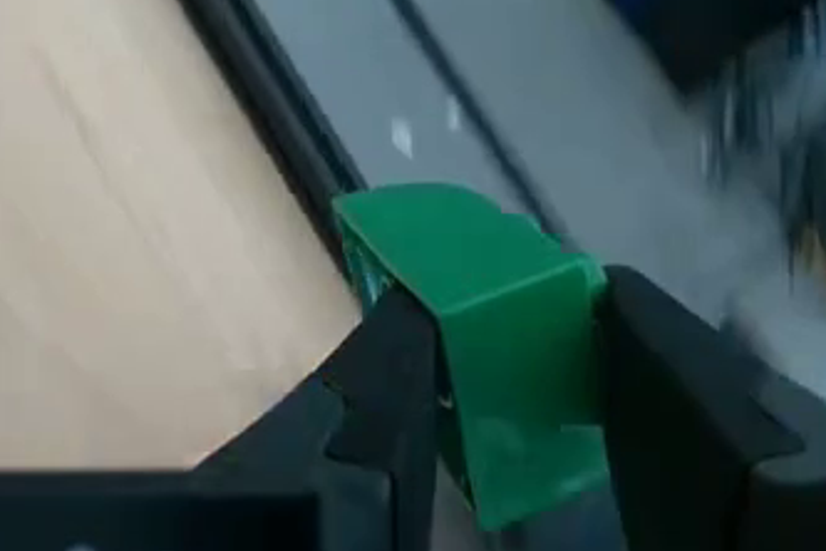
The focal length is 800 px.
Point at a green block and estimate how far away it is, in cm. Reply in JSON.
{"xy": [507, 289], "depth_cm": 9.0}
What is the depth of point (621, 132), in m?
2.016
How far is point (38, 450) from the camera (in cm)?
21.6
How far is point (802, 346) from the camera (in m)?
2.033
